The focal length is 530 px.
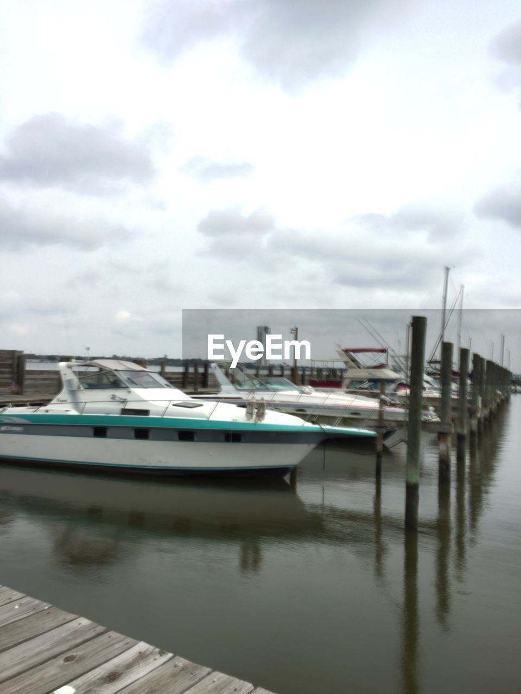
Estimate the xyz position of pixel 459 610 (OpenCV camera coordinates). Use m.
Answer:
(2.25, 2.99, 5.98)

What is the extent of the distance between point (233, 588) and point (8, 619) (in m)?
2.99

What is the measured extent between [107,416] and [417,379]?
6715 millimetres

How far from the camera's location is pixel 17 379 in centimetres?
1848

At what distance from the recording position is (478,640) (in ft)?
17.5

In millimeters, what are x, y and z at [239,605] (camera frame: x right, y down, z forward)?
(-233, 2893, 5891)

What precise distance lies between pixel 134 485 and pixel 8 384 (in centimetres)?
930

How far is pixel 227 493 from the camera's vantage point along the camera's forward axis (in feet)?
35.6

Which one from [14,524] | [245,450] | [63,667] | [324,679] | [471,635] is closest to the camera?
[63,667]

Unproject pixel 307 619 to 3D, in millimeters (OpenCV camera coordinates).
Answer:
(504, 2893, 5598)

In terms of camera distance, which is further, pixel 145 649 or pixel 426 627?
pixel 426 627

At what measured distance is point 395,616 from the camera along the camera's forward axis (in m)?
5.78

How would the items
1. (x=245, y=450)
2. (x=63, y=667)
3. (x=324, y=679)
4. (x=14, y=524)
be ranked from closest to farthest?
1. (x=63, y=667)
2. (x=324, y=679)
3. (x=14, y=524)
4. (x=245, y=450)

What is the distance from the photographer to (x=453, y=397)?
91.5 feet

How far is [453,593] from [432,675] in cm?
190

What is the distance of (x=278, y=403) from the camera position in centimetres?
1808

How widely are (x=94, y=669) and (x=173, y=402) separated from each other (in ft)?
28.9

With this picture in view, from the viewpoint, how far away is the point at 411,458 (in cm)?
881

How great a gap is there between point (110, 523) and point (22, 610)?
491 cm

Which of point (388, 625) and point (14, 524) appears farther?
point (14, 524)

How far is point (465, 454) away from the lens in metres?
16.3

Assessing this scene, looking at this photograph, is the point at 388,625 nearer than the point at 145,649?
No

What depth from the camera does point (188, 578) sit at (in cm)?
659
